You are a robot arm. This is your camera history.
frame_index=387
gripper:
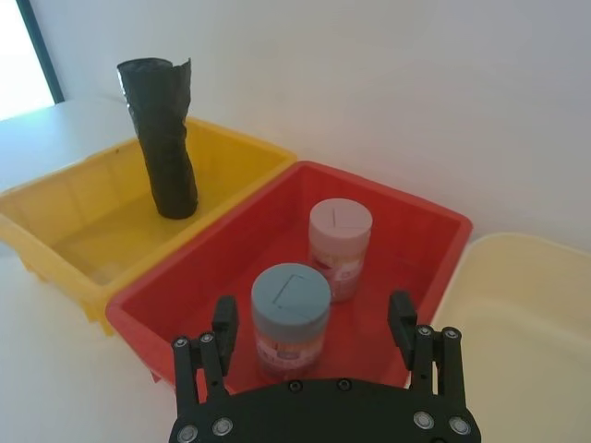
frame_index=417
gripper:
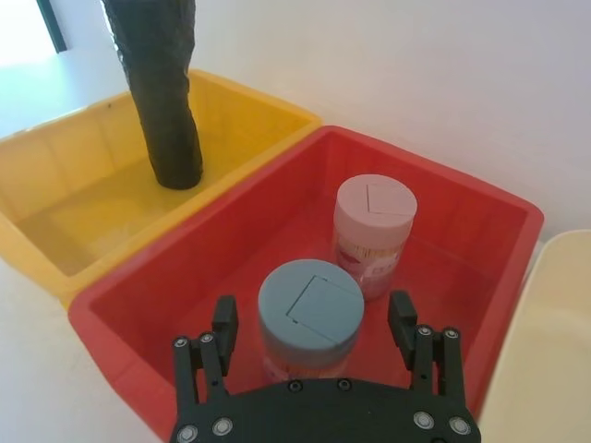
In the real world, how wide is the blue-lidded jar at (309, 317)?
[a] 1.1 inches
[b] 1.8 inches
b
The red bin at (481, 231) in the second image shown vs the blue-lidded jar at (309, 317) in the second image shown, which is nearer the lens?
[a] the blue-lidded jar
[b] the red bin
a
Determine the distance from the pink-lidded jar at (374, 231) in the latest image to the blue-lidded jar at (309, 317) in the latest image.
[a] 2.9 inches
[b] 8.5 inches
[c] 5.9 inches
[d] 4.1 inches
a
